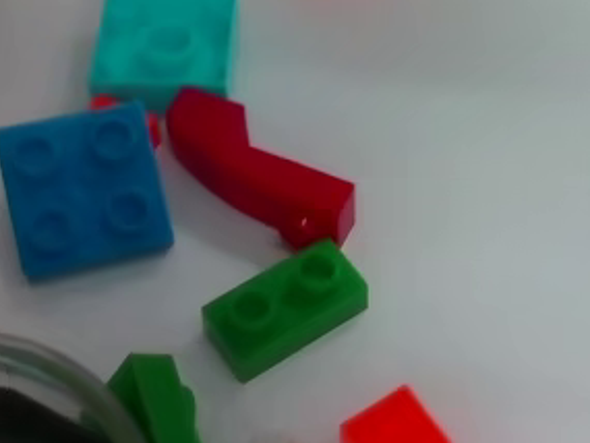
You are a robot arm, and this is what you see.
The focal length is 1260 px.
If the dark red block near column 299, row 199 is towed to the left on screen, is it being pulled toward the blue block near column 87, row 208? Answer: yes
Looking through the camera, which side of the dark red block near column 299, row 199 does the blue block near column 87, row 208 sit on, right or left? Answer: left
